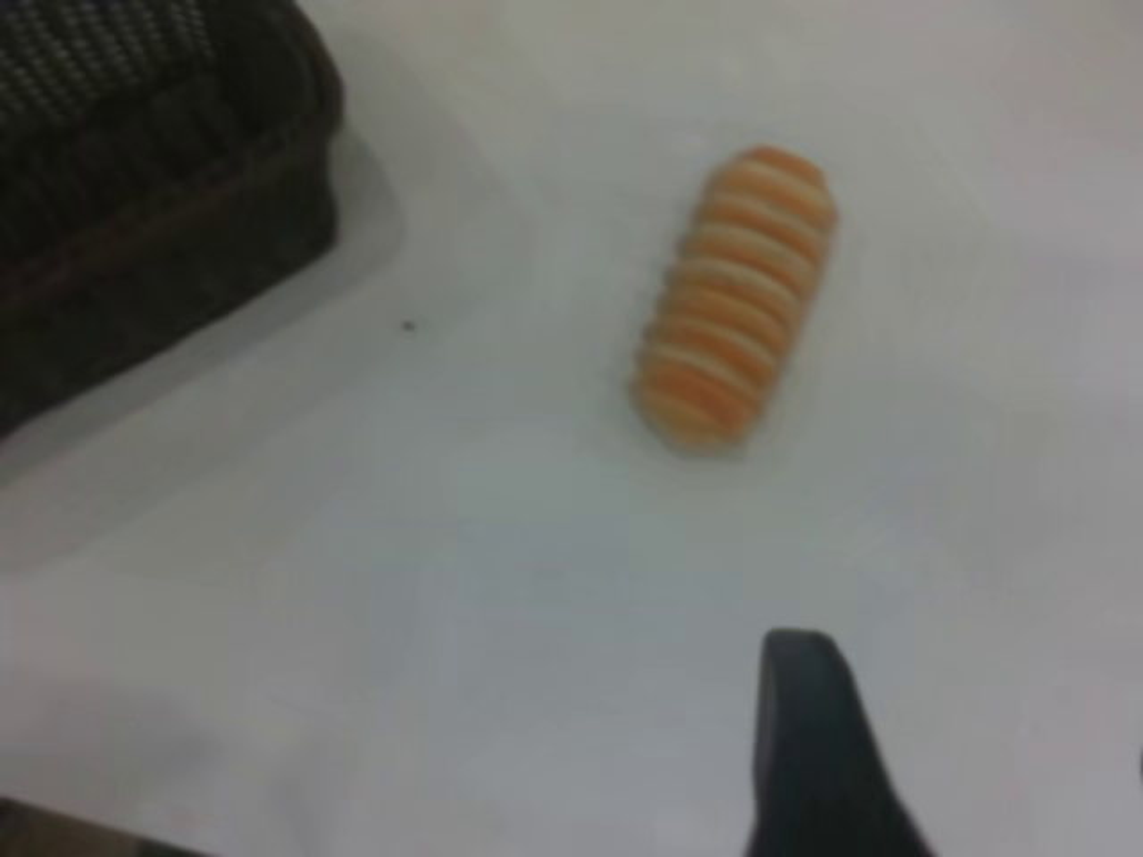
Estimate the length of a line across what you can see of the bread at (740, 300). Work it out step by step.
Real size ≈ 6.3 cm
Endpoints: (668, 271), (801, 326)
Size in pixels = √((801 - 668)² + (326 - 271)²) = 144 px
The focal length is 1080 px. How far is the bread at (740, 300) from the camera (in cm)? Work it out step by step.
Distance = focal length × real size / size in pixels = 1080 × 6.3 / 144 = 47.2 cm
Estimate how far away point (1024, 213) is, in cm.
51.6
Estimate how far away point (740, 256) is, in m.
0.47
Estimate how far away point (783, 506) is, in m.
0.47
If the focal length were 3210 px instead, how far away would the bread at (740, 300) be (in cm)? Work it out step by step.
Distance = focal length × real size / size in pixels = 3210 × 6.3 / 144 = 140.4 cm
